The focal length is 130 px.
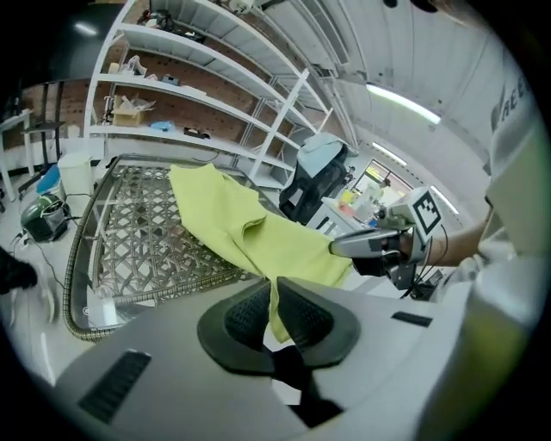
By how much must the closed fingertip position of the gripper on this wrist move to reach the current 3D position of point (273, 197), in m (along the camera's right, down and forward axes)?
(0.019, -0.394, 2.341)

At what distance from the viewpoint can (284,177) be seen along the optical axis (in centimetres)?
268.7

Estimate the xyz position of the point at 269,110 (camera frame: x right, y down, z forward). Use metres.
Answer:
(-0.048, -1.813, 1.884)

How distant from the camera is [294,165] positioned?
2549mm

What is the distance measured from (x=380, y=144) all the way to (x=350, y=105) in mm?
1557

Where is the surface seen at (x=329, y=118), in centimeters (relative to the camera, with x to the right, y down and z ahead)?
(158.7, -268.6, 292.0)

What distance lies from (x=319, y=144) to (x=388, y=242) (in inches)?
37.38

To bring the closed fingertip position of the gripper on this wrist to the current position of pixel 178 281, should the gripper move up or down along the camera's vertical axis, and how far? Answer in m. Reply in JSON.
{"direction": "down", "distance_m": 0.064}

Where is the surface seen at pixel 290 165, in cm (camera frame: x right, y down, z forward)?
(38.9, -103.8, 259.1)

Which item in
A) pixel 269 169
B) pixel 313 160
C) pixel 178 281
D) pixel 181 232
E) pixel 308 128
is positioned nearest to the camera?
pixel 178 281

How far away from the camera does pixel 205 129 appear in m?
1.555

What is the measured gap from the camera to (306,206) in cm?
118.7

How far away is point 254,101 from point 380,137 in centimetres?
345.8

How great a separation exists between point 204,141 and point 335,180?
4.338 feet

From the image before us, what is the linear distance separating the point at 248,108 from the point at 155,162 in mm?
1959

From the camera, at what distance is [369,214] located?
2.257ft

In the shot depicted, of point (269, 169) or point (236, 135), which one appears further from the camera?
point (269, 169)

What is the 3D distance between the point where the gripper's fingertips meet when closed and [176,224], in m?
0.288

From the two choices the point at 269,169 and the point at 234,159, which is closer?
the point at 234,159

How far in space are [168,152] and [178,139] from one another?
697 mm

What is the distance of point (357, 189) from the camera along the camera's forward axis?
14.429 ft

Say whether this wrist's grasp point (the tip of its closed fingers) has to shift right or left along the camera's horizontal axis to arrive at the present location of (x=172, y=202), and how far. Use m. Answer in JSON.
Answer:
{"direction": "left", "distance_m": 0.285}

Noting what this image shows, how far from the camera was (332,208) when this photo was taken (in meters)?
0.673

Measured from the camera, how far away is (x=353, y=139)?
3638 mm

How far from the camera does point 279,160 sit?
255.0 centimetres

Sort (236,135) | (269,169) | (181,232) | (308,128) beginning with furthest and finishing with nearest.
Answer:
(269,169) → (308,128) → (236,135) → (181,232)

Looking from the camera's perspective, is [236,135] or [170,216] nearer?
[170,216]
